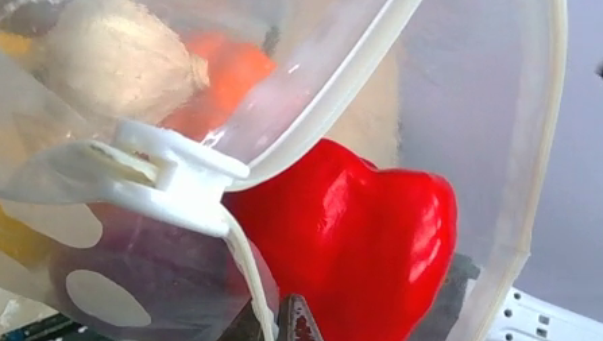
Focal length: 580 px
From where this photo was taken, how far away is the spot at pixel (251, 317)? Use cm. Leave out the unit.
11.8
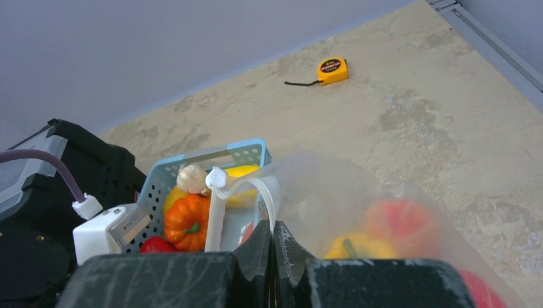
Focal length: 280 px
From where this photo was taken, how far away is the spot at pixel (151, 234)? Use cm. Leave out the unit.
42.2
